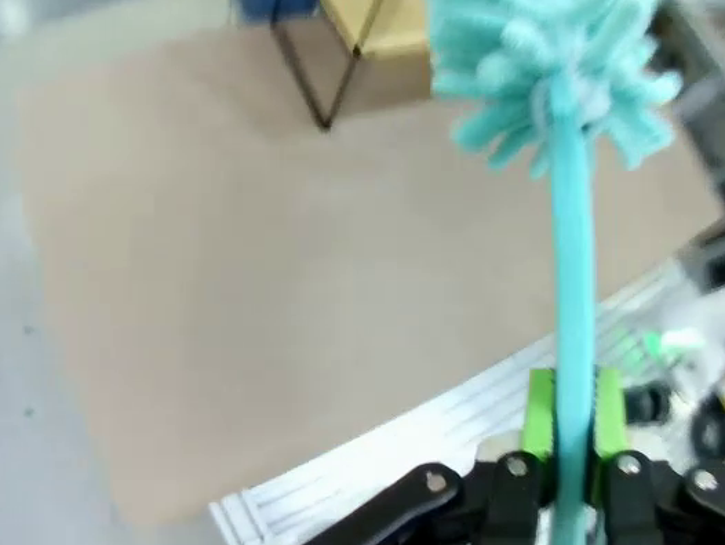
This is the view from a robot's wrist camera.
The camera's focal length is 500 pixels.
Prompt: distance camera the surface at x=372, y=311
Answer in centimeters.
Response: ~62.8 centimetres

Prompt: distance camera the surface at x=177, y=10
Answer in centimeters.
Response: ~182.4 centimetres

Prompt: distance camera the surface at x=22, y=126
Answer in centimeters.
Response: ~56.7 centimetres

